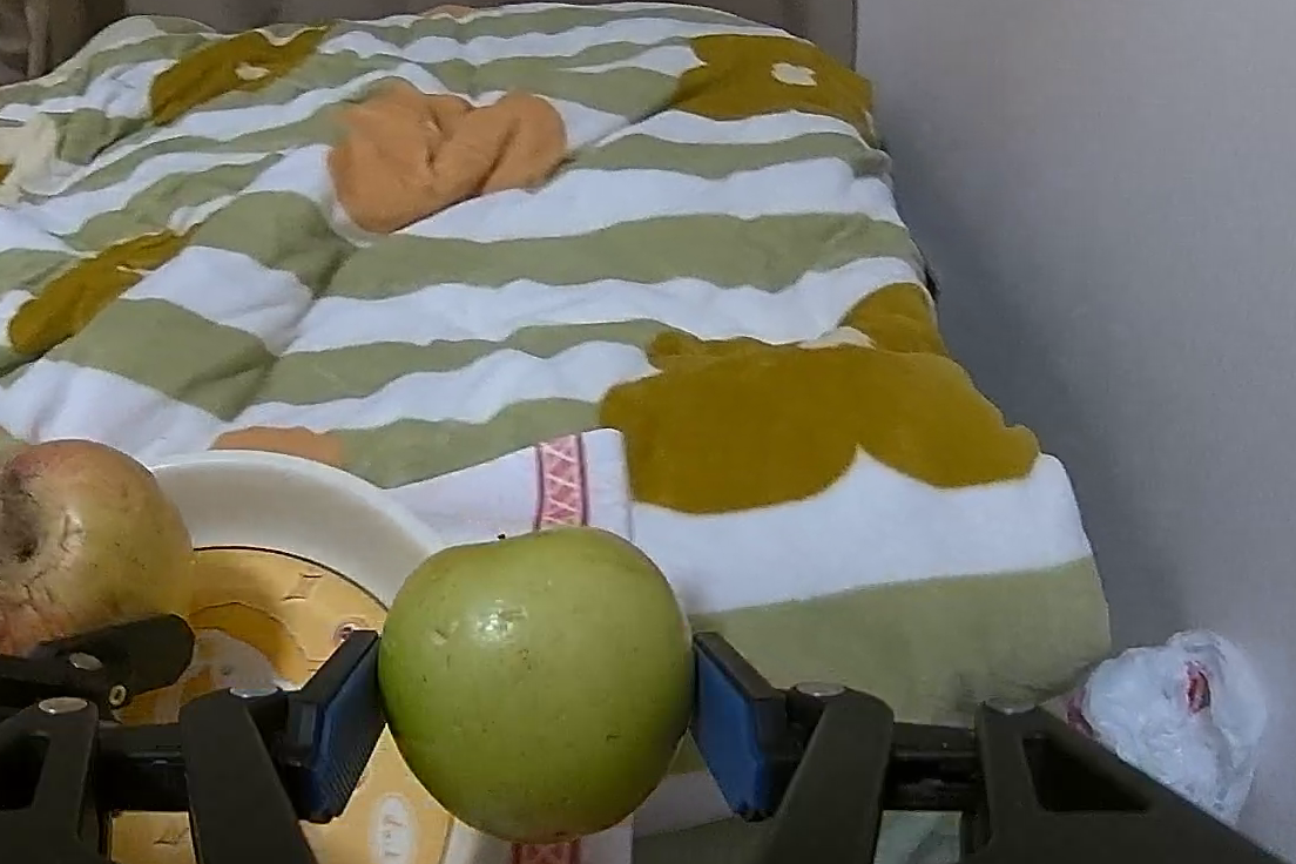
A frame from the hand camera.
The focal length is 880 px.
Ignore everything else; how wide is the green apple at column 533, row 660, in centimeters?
around 4.6 cm
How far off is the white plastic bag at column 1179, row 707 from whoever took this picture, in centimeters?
around 44.3 cm
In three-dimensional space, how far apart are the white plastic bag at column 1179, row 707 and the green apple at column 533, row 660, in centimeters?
around 55.9 cm
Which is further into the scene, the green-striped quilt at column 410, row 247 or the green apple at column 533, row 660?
the green-striped quilt
